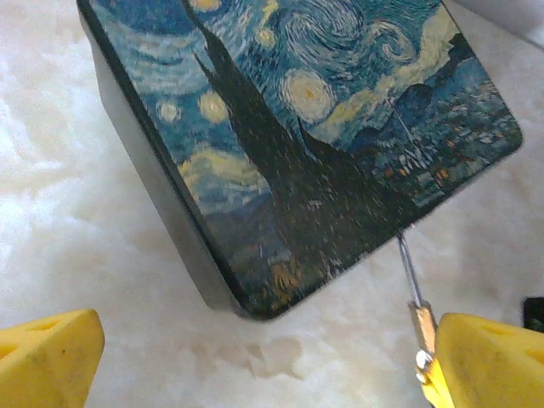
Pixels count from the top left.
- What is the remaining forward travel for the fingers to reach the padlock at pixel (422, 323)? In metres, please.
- Projected onto the approach axis, the distance from the fingertips to the padlock at pixel (422, 323) comes to 0.079 m.
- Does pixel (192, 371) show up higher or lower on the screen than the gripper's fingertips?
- In the 2D image, pixel (192, 371) appears lower than the gripper's fingertips.
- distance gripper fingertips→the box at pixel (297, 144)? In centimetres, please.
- The gap between the jaw tips and the box at pixel (297, 144) is about 10.2 cm.
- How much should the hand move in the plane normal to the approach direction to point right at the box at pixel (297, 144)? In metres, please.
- To line the gripper up with the box at pixel (297, 144) in its own frame, it should move 0.014 m to the right and 0.025 m up.
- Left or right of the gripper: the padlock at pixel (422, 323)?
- For alignment with the padlock at pixel (422, 323), the direction of travel is right.
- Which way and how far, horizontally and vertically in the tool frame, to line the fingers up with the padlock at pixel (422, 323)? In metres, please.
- The in-plane displacement from the gripper axis to the padlock at pixel (422, 323) amounts to 0.092 m to the right and 0.078 m down.
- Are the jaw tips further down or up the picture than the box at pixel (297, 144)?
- In the picture, the jaw tips appear further down.
